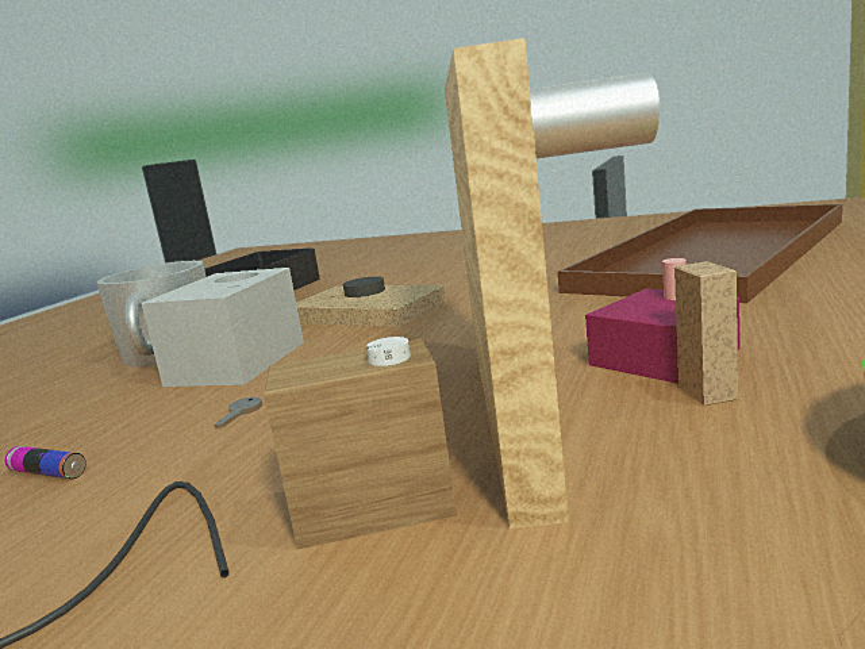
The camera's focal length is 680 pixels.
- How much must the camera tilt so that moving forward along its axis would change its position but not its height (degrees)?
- 16 degrees
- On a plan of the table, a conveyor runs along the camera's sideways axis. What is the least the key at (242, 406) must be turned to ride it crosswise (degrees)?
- 31 degrees
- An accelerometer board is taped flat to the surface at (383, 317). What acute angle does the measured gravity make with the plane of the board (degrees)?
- 0 degrees
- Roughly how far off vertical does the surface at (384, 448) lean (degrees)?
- 0 degrees
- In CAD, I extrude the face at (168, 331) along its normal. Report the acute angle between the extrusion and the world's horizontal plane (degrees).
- 0 degrees
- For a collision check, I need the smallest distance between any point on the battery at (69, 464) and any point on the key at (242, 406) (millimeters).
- 71 millimeters
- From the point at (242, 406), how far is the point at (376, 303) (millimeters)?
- 199 millimeters
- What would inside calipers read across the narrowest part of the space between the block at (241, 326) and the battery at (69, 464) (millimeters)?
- 120 millimeters
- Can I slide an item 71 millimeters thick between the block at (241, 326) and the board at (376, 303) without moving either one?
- No
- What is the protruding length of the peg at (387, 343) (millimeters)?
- 6 millimeters
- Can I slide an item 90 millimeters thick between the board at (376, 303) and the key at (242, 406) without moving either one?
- Yes
